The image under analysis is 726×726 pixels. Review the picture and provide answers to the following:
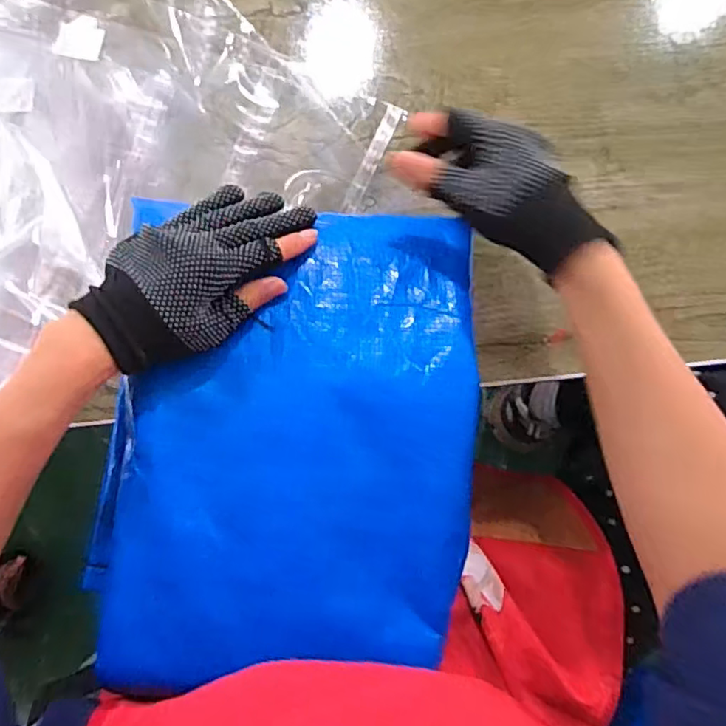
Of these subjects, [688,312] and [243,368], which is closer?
[243,368]

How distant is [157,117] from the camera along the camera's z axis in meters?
0.474

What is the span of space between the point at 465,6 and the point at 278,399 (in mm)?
393

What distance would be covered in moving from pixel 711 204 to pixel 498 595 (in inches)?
14.44

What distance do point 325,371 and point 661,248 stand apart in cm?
30.1

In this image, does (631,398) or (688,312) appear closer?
(631,398)

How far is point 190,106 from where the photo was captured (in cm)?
48.1

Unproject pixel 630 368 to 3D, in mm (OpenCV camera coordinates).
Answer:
(151, 1, 348)

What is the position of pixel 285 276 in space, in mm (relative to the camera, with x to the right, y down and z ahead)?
(-54, -60, 390)

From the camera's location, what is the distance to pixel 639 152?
495 mm

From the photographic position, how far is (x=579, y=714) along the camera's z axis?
18.02 inches

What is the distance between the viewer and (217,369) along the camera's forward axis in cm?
37.7

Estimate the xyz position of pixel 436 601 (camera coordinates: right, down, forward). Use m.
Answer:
(0.044, 0.148, 0.384)

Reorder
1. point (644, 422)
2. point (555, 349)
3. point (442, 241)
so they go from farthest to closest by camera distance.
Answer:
point (555, 349) → point (442, 241) → point (644, 422)

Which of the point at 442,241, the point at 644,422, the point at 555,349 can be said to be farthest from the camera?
the point at 555,349

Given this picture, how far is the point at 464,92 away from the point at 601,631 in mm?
441

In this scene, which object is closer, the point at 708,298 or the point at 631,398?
the point at 631,398

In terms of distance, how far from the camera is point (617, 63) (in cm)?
50.0

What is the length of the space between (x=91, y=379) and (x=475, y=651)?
35.5 centimetres

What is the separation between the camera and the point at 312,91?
0.490 metres

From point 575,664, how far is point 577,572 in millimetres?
66

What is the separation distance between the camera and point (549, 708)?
461 millimetres

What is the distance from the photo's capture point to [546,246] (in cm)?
36.1
